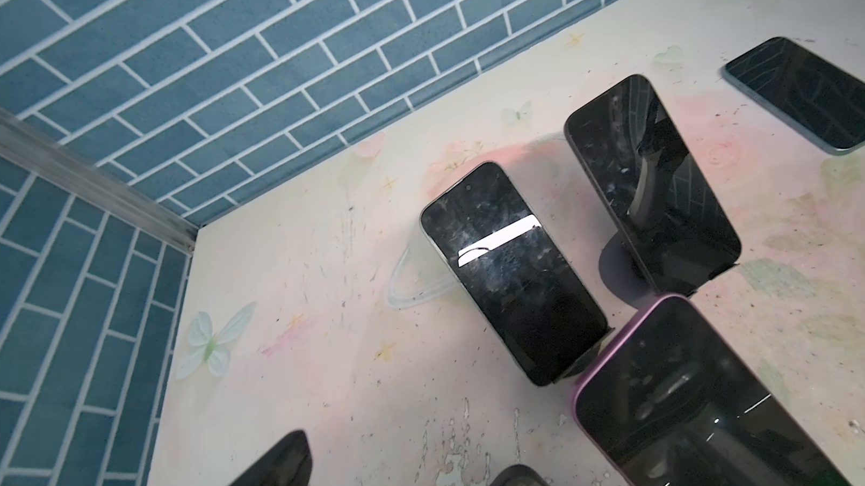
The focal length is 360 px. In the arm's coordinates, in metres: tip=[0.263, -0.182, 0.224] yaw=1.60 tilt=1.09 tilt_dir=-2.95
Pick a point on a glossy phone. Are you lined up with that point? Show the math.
Glossy phone: pixel (623, 136)
Going straight down, the gripper lands at: (535, 467)
Offset right in the image: about 0.078 m
Offset up in the image: about 0.191 m
Image right, in the arm's axes = (cos(yaw), sin(yaw)) = (cos(1.60), sin(1.60)) = (-0.029, 1.000)
Image up, in the arm's axes = (-sin(yaw), cos(yaw)) = (-1.000, -0.029)
Move = offset right * image right + offset up * image up = 0.078 * (-0.029, 1.000) + 0.191 * (-1.000, -0.029) = (-0.193, 0.072) m
Goal = tip + move = (0.263, -0.182) + (-0.193, 0.072) = (0.070, -0.110) m
Distance to move = sqrt((-0.193)^2 + 0.072^2) = 0.206 m
Lined up (within 0.02 m)? 0.206 >= 0.02, so no
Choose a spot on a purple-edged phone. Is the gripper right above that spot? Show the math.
Purple-edged phone: pixel (677, 412)
Going straight down, the gripper lands at: (535, 467)
Offset right in the image: about 0.063 m
Offset up in the image: about 0.018 m
Image right, in the arm's axes = (cos(yaw), sin(yaw)) = (cos(1.60), sin(1.60)) = (-0.029, 1.000)
Image up, in the arm's axes = (-sin(yaw), cos(yaw)) = (-1.000, -0.029)
Move = offset right * image right + offset up * image up = 0.063 * (-0.029, 1.000) + 0.018 * (-1.000, -0.029) = (-0.020, 0.062) m
Goal = tip + move = (0.263, -0.182) + (-0.020, 0.062) = (0.243, -0.120) m
Distance to move = sqrt((-0.020)^2 + 0.062^2) = 0.065 m
Lined up (within 0.02 m)? 0.065 >= 0.02, so no
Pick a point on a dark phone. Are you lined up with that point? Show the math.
Dark phone: pixel (497, 248)
Going straight down, the gripper lands at: (535, 467)
Offset right in the image: about -0.021 m
Offset up in the image: about 0.127 m
Image right, in the arm's axes = (cos(yaw), sin(yaw)) = (cos(1.60), sin(1.60)) = (-0.029, 1.000)
Image up, in the arm's axes = (-sin(yaw), cos(yaw)) = (-1.000, -0.029)
Move = offset right * image right + offset up * image up = -0.021 * (-0.029, 1.000) + 0.127 * (-1.000, -0.029) = (-0.126, -0.025) m
Goal = tip + move = (0.263, -0.182) + (-0.126, -0.025) = (0.137, -0.207) m
Distance to move = sqrt((-0.126)^2 + (-0.025)^2) = 0.128 m
Lined up (within 0.02 m)? 0.128 >= 0.02, so no
